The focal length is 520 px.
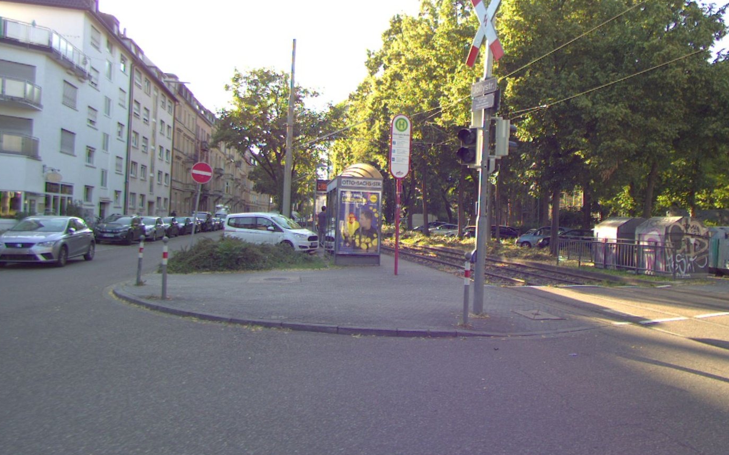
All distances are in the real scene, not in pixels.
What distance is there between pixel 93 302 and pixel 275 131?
2751 cm

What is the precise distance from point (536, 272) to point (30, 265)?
47.1 ft

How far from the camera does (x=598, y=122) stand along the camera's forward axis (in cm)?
1899

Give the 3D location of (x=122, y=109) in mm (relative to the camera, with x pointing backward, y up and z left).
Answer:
(-45662, 9817, 20899)

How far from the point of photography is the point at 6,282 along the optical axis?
10257mm

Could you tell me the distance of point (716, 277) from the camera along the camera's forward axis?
15.3m

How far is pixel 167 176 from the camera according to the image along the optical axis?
208 ft

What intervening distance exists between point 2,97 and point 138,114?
21.7 m

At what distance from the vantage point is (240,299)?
8.56 m

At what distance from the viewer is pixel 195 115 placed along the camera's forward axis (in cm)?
7749

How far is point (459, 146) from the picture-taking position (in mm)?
7805

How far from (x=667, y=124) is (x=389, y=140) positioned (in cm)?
1338

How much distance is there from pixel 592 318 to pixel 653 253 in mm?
8997

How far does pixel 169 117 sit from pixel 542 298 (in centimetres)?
6111

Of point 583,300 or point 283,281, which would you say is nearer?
point 583,300

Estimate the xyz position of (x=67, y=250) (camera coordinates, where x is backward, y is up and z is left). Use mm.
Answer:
(-16326, -679, 9085)

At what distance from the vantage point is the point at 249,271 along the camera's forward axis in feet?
42.5

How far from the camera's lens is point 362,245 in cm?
1549

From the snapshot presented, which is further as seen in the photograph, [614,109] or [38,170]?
[38,170]

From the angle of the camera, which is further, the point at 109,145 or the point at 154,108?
the point at 154,108

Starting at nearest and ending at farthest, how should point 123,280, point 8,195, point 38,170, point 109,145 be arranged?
point 123,280, point 38,170, point 8,195, point 109,145

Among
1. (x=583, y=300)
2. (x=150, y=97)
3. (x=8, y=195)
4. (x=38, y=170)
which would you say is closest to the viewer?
(x=583, y=300)

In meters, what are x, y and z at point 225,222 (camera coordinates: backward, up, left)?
(-21.90, 0.22, 5.78)
